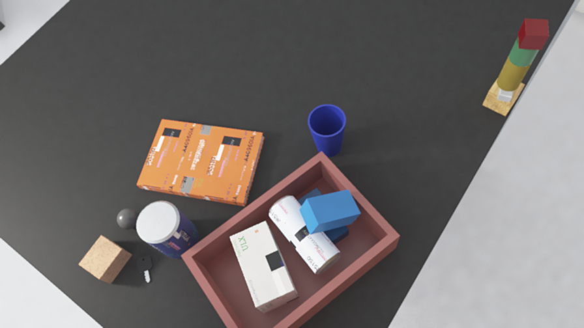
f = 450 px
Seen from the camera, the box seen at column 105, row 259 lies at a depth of 79 centimetres.
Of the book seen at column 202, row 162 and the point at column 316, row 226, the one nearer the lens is the point at column 316, row 226.
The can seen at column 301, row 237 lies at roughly 72 centimetres from the camera.
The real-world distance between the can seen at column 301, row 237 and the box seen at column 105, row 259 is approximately 36 centimetres.
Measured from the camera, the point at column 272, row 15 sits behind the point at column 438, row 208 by 25 centimetres.
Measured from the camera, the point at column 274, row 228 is 82 centimetres away.
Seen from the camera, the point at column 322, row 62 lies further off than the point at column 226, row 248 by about 16 centimetres.
